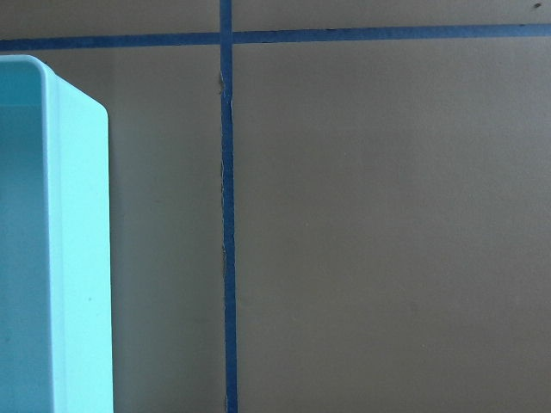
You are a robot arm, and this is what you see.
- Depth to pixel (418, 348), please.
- 13.8 inches
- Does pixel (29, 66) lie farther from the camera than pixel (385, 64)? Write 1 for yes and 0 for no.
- 0
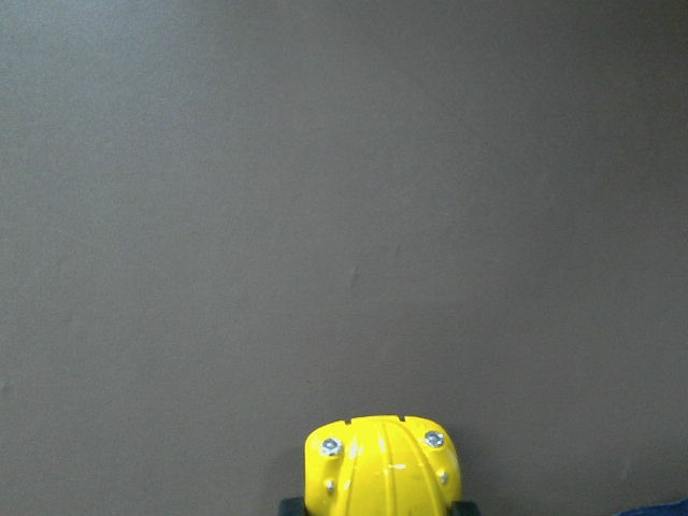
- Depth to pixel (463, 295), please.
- 7.9 inches
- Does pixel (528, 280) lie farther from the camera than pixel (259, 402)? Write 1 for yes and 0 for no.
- 1
